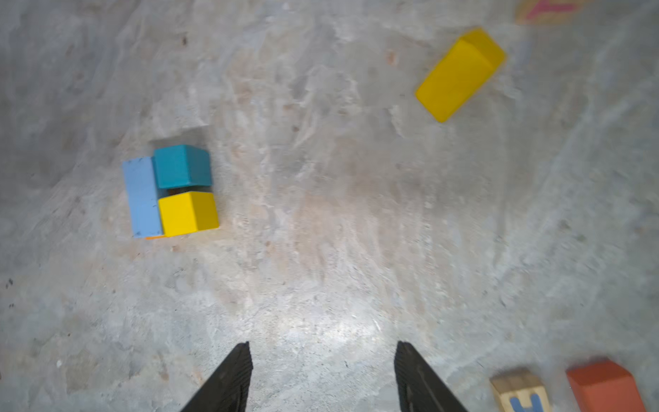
> Which of point 384,234 and the yellow wedge @ 459,73 is at the greater distance from the camera?
Probably point 384,234.
> Please estimate how far the yellow wedge @ 459,73 lies from point 128,255.
I'd say 31.7 centimetres.
> Point 128,255 or the red-printed cube @ 546,7, which one's closer?
That's the red-printed cube @ 546,7.
> Could you estimate how far point 81,262 is from the camera?
It's about 23.9 centimetres away.
> I want to know how far point 582,89 is from the camera.
Maybe 17.1 centimetres.
> depth from camera for point 529,82
Close to 17.5 centimetres.
